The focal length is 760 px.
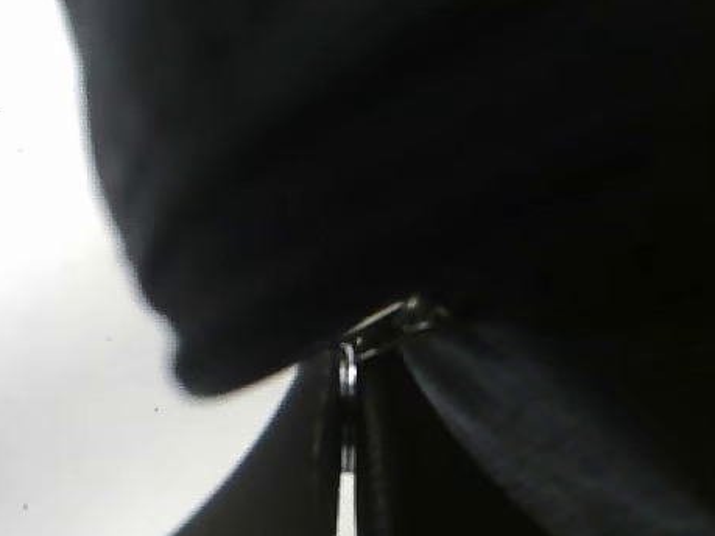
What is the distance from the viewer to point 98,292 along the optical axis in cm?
19.6

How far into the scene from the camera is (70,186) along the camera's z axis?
0.20 metres

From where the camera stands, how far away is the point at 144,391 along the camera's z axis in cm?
18.6

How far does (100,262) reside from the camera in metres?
0.20

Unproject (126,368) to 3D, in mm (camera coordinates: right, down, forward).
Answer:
(-56, 24, 188)

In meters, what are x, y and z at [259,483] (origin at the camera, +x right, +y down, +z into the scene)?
(-0.010, 0.022, 0.081)

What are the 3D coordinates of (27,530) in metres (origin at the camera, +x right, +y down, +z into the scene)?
(-0.075, 0.060, 0.178)

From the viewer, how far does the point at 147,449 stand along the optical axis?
0.18 m

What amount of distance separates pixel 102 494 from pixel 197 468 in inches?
0.89

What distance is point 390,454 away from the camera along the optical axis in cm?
8.7

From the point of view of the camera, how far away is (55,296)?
197 millimetres

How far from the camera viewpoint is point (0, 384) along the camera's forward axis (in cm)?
19.1

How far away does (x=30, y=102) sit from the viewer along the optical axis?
0.21 meters

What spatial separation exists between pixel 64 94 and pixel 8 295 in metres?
0.06

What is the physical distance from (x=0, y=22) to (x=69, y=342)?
102 millimetres
